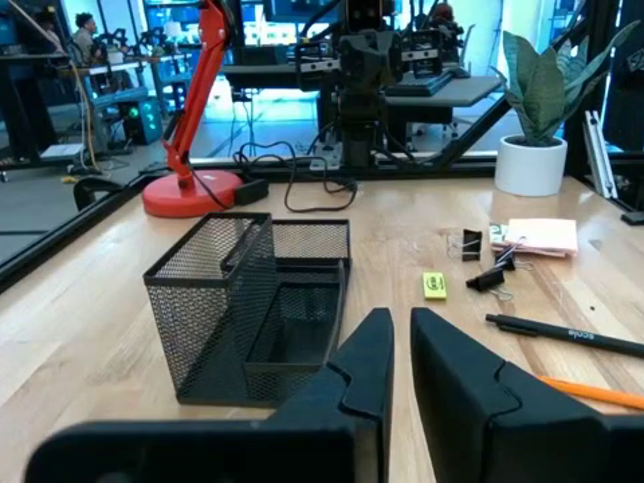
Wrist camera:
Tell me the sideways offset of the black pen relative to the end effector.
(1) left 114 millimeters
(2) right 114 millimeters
2
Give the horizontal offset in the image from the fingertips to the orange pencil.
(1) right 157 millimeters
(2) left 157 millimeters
1
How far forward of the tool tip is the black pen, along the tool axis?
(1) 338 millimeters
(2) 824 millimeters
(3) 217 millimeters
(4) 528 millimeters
3
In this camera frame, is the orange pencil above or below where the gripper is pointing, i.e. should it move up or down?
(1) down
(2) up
1
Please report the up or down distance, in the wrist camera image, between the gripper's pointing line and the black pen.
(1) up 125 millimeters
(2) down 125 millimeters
2
